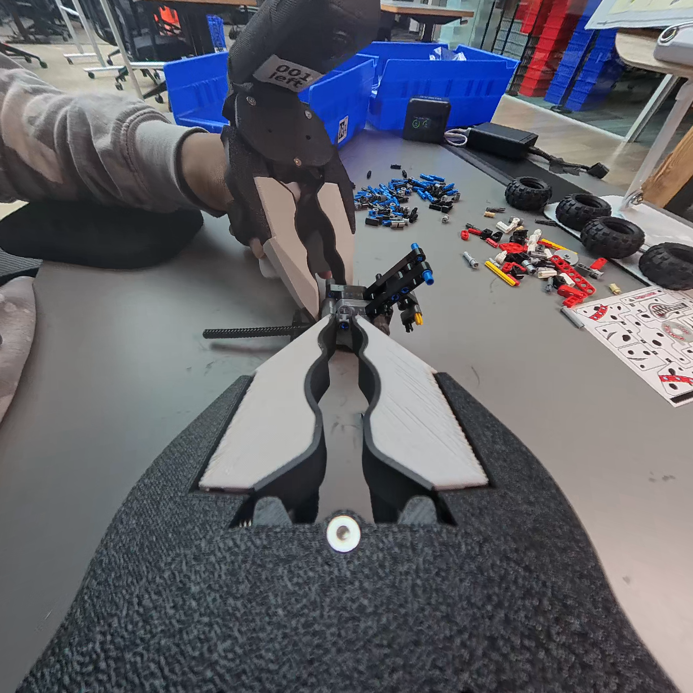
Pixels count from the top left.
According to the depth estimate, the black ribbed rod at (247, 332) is 22.1 centimeters from the camera.
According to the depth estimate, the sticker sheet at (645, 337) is 25.3 centimeters from the camera.
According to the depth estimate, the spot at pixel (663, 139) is 32.2 centimeters from the camera.
